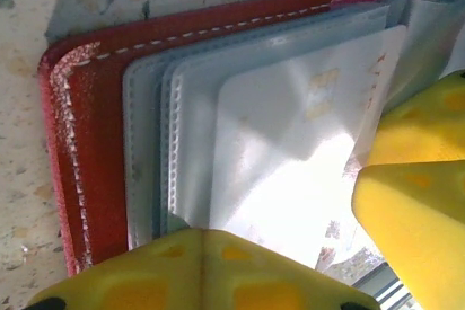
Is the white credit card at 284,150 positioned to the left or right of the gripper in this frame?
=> right
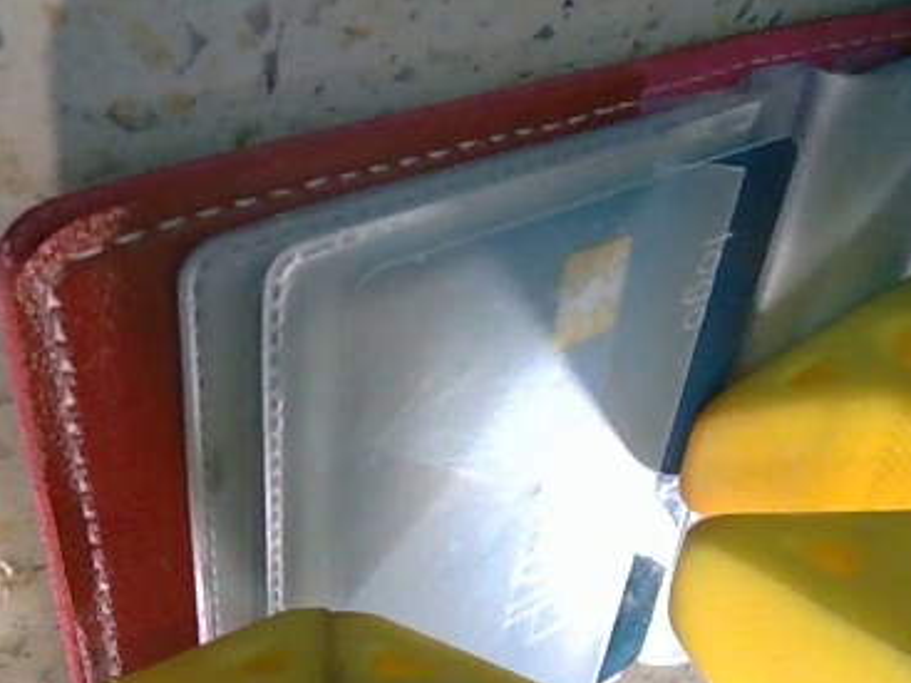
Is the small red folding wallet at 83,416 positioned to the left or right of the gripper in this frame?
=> left
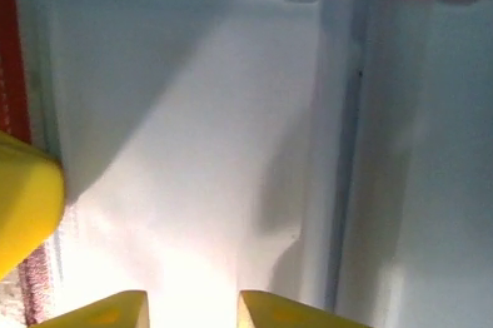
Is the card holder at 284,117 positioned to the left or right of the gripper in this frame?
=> right
